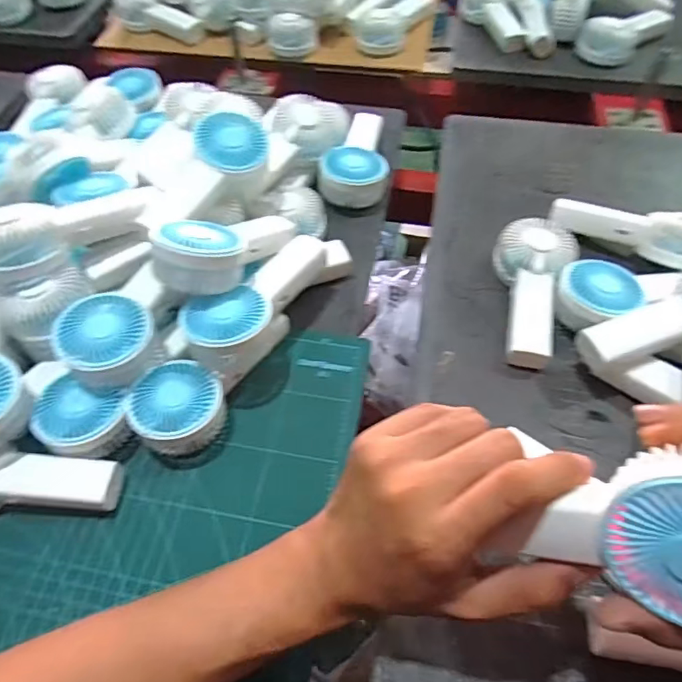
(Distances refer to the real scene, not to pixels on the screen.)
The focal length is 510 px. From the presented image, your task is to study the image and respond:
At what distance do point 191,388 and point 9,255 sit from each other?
15.9cm

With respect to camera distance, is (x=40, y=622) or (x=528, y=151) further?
(x=528, y=151)

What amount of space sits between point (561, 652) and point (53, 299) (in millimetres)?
412

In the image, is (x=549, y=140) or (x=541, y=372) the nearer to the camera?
(x=541, y=372)

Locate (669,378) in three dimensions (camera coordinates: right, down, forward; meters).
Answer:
(0.247, 0.028, 0.385)

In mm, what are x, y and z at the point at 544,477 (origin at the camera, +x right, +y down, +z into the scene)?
(84, 56, 211)

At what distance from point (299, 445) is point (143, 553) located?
0.411 ft

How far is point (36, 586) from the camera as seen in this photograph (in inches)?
13.04

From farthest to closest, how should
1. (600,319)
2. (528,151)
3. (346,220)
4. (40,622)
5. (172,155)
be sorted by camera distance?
(528,151)
(346,220)
(172,155)
(600,319)
(40,622)

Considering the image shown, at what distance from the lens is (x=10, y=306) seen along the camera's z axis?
0.37 m

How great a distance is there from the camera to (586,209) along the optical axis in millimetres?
463

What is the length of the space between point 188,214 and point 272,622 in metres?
0.29

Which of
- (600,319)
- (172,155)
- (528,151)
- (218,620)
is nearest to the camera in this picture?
(218,620)

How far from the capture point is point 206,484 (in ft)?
1.20

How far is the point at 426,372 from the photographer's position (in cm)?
41.2

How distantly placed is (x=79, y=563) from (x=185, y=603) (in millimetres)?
108

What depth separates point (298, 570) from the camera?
0.886 ft

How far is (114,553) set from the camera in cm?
34.1

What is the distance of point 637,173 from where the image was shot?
537 millimetres

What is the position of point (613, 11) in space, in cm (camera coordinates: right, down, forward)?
(36.8, -44.5, 69.3)

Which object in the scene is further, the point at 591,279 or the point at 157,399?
the point at 591,279

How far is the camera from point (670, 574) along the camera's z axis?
0.19 meters

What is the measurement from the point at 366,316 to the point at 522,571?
0.840 ft
